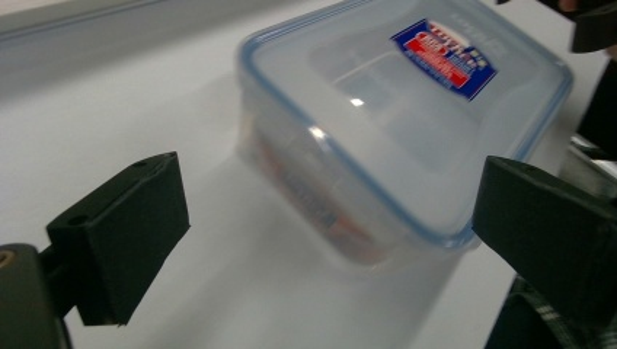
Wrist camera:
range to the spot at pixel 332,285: 15.9 cm
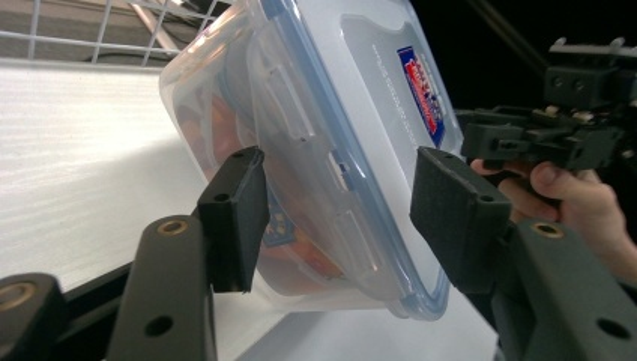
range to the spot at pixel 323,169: 11.9 cm
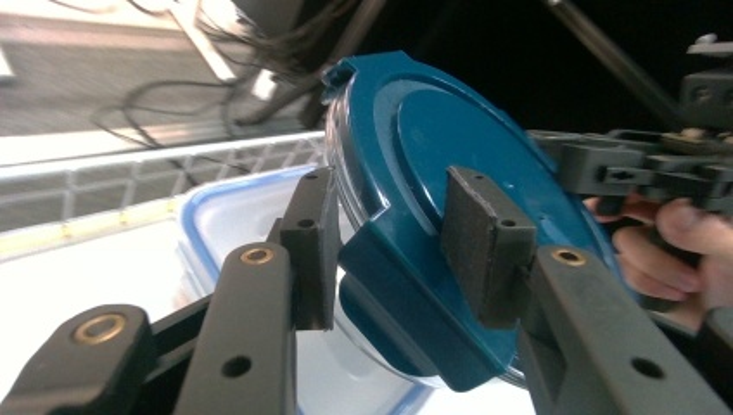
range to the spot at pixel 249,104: 169.3 cm
